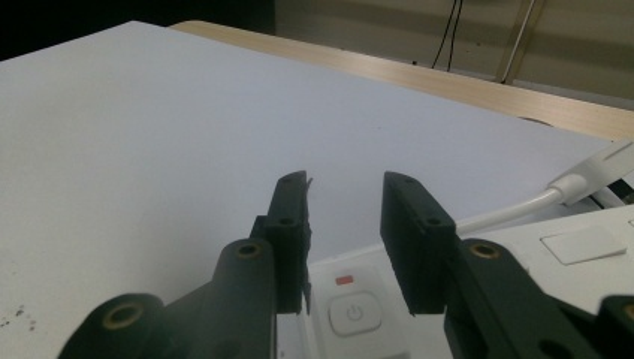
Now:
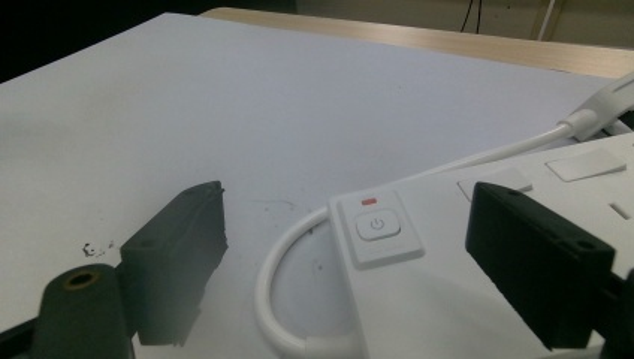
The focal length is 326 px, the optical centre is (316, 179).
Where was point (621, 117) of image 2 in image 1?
[609, 185]
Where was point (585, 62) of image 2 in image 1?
[561, 113]
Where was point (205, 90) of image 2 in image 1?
[166, 114]
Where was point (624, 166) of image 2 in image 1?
[624, 250]
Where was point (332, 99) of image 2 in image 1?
[307, 136]
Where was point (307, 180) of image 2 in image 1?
hidden
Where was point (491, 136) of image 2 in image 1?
[475, 193]
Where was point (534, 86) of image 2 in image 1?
[516, 137]
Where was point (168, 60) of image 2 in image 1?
[128, 75]
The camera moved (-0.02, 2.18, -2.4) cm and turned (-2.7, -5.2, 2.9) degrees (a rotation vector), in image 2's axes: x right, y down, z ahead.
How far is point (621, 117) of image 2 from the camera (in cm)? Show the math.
Match in image 1: (609, 185)
Lens distortion: small
Corrected for the turn = (609, 185) rotated by (2.7, 5.2, -2.9) degrees = (667, 152)
Disparity in x = 667 - 621 = 46 px
Pixels from centre = 667 - 316 = 351 px
Depth = (focal length × move right - pixels from centre × move ahead) / disparity = (326 × (-0.02) - 351 × (-2.4)) / 46 = (-6.52 - (-842.4)) / 46 = 835.88 / 46 = 18.2 cm
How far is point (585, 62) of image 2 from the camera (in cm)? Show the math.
Match in image 1: (561, 113)
Lens distortion: small
Corrected for the turn = (561, 113) rotated by (2.7, 5.2, -2.9) degrees = (610, 77)
Disparity in x = 610 - 585 = 25 px
Pixels from centre = 610 - 316 = 294 px
Depth = (focal length × move right - pixels from centre × move ahead) / disparity = (326 × (-0.02) - 294 × (-2.4)) / 25 = (-6.52 - (-705.6)) / 25 = 699.08 / 25 = 28.0 cm
